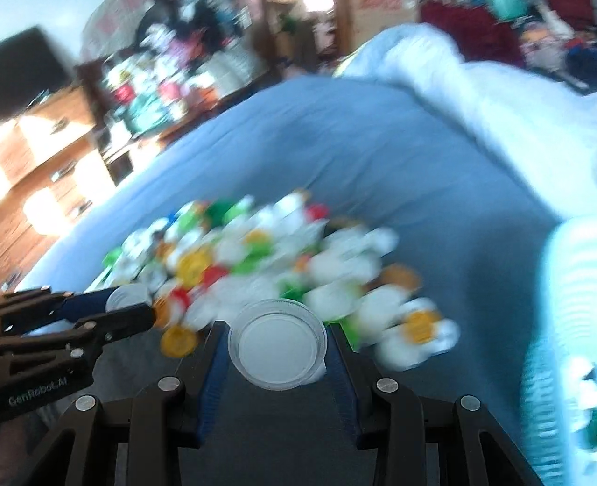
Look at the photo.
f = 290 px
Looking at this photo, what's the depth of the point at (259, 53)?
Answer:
188.4 cm.
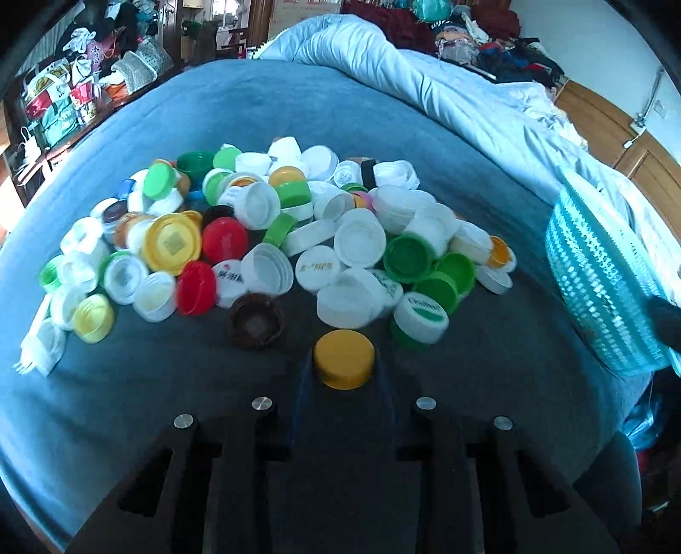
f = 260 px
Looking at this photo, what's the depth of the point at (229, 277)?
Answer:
14.0 cm.
